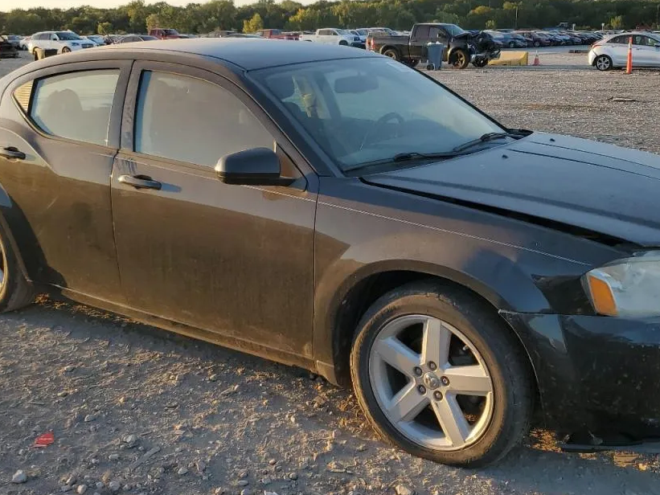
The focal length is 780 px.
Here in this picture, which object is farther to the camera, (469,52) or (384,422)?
(469,52)

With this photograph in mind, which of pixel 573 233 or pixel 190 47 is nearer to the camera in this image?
pixel 573 233

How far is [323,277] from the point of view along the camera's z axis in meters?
3.35

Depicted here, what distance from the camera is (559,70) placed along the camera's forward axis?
31093mm

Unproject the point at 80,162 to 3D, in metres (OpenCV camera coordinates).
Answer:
(-1.30, -0.44, 4.18)

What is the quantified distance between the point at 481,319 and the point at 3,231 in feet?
9.96

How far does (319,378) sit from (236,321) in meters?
0.60

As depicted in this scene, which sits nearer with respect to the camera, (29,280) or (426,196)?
(426,196)

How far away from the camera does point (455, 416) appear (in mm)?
3105

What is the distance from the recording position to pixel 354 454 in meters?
3.33

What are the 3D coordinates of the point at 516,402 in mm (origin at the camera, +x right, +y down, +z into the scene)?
(705, 587, 2929)

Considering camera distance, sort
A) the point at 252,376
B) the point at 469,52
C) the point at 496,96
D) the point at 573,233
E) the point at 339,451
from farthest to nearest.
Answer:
the point at 469,52 > the point at 496,96 > the point at 252,376 > the point at 339,451 > the point at 573,233

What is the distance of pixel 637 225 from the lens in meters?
2.93

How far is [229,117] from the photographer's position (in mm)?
3724

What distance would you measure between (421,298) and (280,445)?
3.11ft

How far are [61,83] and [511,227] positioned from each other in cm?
283

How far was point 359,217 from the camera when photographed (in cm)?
323

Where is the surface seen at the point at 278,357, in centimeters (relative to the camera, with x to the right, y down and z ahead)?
(-24, 51, 368)

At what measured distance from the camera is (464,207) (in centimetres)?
306

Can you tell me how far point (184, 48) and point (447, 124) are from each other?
1427 millimetres

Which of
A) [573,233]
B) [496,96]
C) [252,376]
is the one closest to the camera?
[573,233]

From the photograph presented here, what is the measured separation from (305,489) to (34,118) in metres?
2.75

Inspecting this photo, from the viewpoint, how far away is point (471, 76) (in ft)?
89.9
